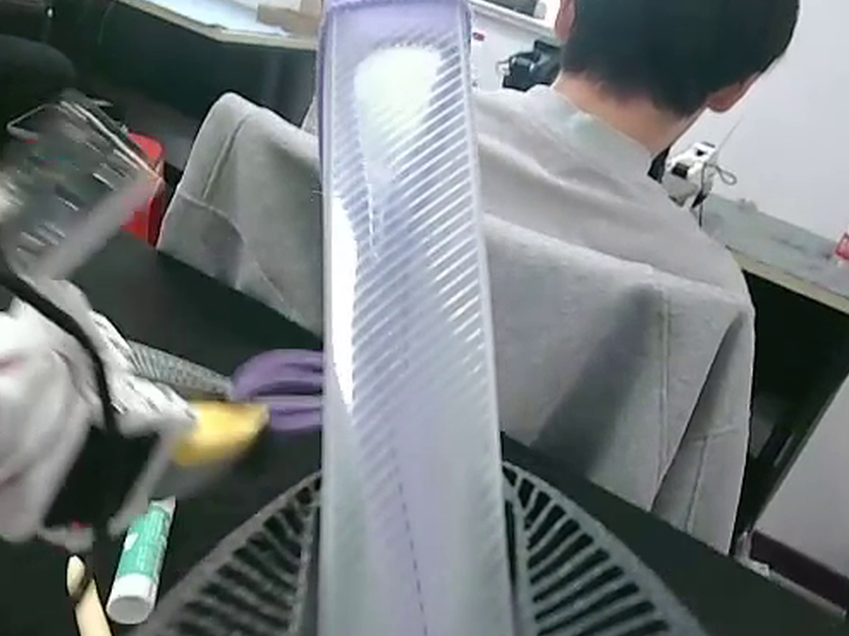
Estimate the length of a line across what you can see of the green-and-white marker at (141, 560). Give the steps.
Physical span ≈ 1.9 cm
Endpoints: (121, 555), (163, 566)
Apparent span = √((163 − 121)² + (566 − 555)²) = 43 px
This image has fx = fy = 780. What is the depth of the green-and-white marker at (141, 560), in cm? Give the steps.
Distance = focal length × physical span ÷ apparent span = 780 × 1.9 ÷ 43 = 34.5 cm
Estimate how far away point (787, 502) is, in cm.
193.8
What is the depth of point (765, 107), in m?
1.937
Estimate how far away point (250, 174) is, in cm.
63.1
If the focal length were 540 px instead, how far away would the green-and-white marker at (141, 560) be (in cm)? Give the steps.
Distance = focal length × physical span ÷ apparent span = 540 × 1.9 ÷ 43 = 23.9 cm
